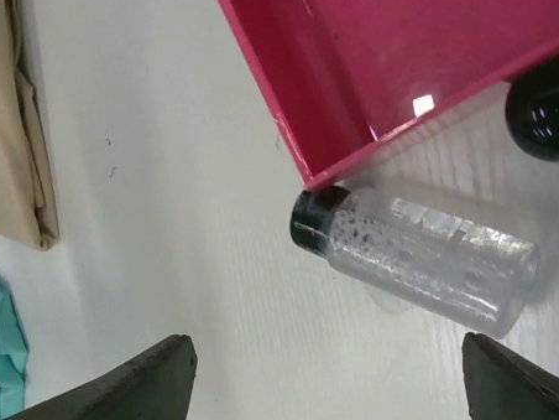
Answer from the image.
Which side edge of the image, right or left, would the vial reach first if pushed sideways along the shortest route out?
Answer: right
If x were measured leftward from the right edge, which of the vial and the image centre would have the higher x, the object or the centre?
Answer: the centre
